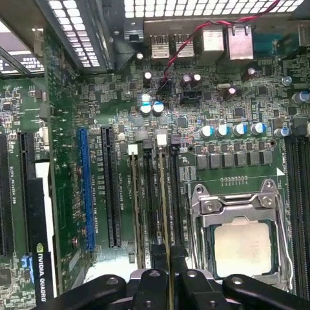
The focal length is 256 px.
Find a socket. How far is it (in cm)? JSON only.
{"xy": [240, 248], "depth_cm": 19.3}
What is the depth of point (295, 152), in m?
0.20
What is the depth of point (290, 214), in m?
0.20
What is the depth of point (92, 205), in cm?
19.4
